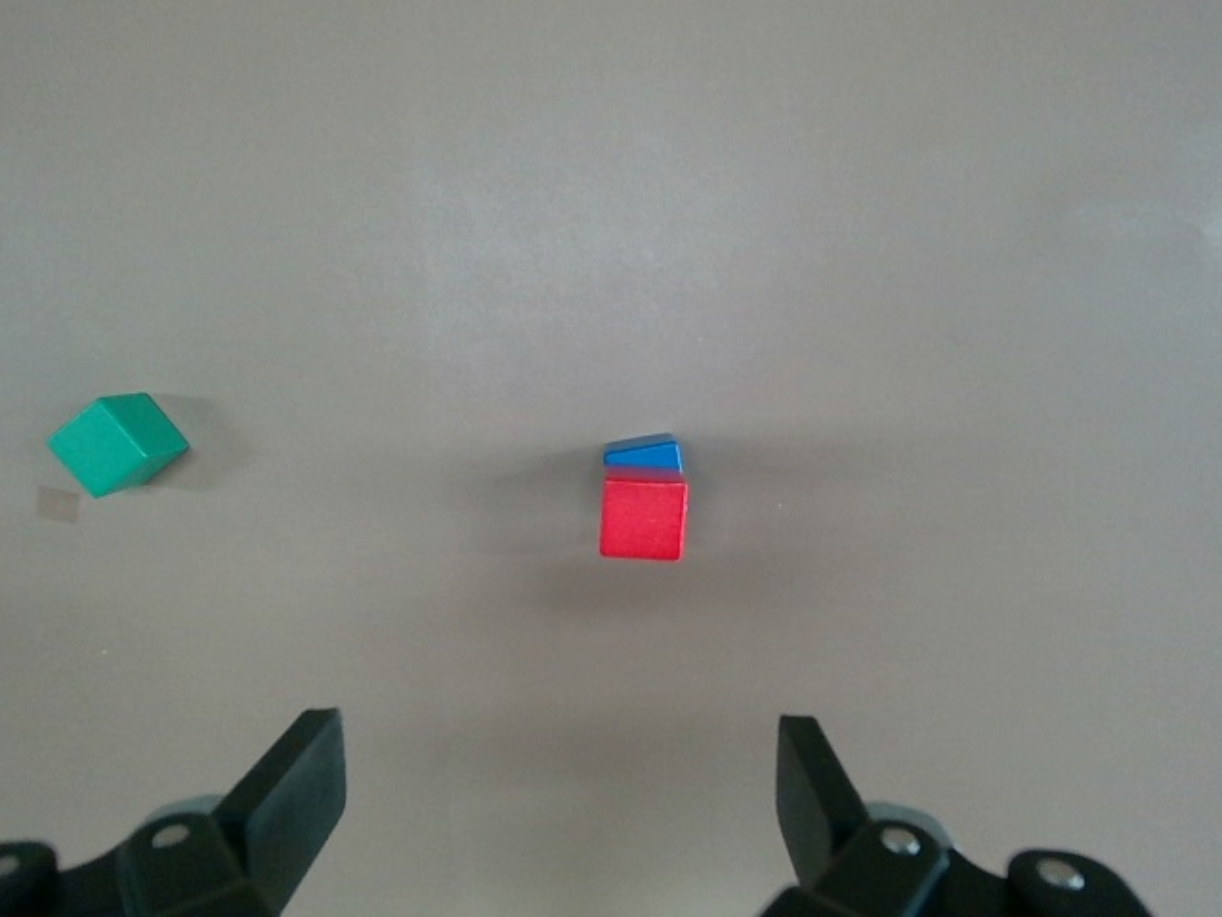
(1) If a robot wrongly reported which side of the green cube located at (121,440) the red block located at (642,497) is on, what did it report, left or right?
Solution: Left.
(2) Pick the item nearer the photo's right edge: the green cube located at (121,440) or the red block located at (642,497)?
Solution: The red block.
